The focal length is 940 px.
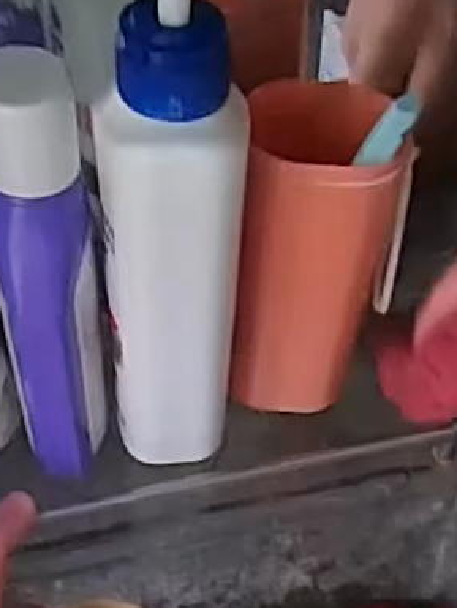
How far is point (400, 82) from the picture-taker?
504mm

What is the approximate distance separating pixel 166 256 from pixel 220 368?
3.24 inches

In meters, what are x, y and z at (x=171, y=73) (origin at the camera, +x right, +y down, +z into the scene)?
(-0.017, -0.069, 0.298)

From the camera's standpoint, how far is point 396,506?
0.71 metres

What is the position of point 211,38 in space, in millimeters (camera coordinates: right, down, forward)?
(-5, -80, 302)

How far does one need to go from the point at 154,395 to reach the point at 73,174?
0.10m

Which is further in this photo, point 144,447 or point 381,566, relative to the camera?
point 381,566

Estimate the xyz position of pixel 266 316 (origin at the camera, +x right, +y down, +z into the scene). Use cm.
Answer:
(1.6, 0.6, 40.8)

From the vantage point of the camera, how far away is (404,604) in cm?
83.1

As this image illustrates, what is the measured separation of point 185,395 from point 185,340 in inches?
1.29

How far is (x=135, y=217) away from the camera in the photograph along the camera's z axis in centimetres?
32.2

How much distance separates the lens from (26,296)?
1.118 ft

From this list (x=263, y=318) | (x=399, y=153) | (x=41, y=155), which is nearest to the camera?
(x=41, y=155)

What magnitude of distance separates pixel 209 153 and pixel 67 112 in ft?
0.15

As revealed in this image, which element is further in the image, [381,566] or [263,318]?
[381,566]

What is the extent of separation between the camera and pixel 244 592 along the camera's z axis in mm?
752

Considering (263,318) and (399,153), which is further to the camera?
(263,318)

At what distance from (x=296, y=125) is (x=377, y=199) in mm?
42

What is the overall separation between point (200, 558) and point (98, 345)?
35.7 centimetres

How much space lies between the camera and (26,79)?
296mm

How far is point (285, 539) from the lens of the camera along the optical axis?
0.71m

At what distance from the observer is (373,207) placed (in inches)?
14.39

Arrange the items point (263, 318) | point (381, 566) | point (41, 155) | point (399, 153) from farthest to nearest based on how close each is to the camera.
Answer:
point (381, 566), point (263, 318), point (399, 153), point (41, 155)
